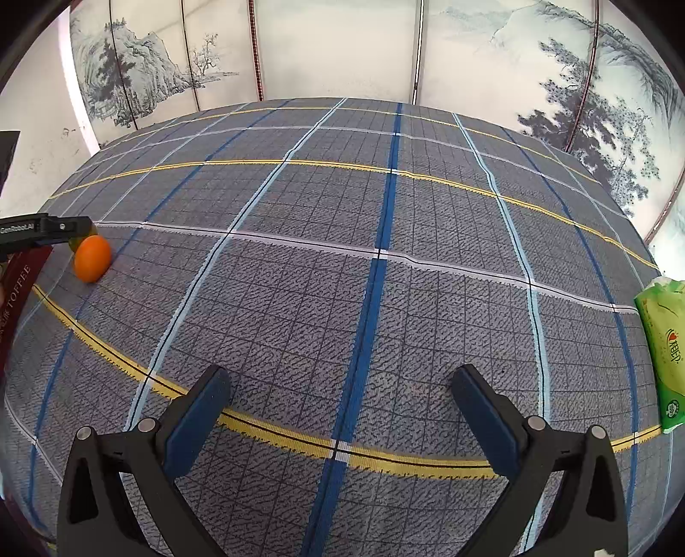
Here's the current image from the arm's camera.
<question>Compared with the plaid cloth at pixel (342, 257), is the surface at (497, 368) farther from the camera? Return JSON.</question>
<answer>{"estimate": false}</answer>
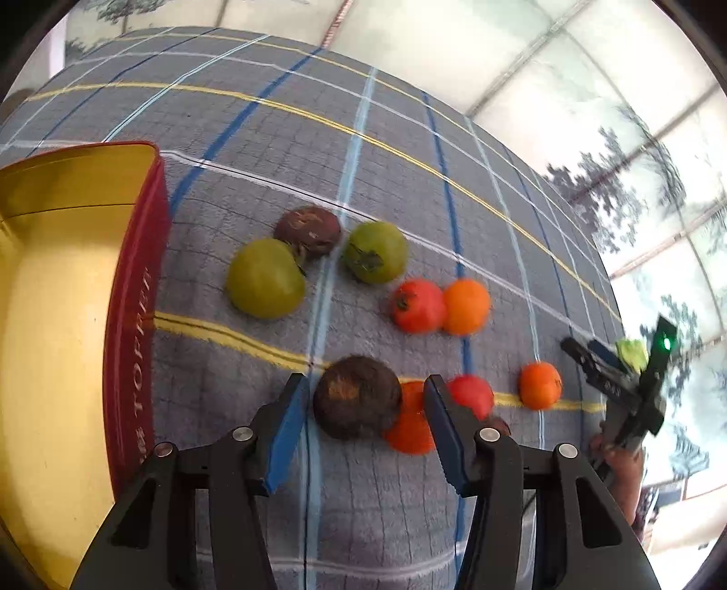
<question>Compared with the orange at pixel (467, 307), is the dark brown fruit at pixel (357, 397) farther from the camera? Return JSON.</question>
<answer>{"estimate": false}</answer>
